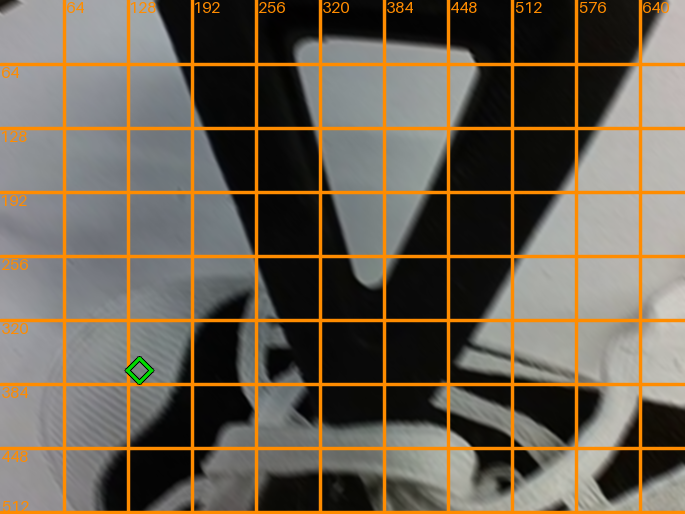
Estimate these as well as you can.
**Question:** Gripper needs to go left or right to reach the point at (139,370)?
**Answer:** left

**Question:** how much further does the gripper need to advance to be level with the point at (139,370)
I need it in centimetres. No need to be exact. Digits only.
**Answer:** 5

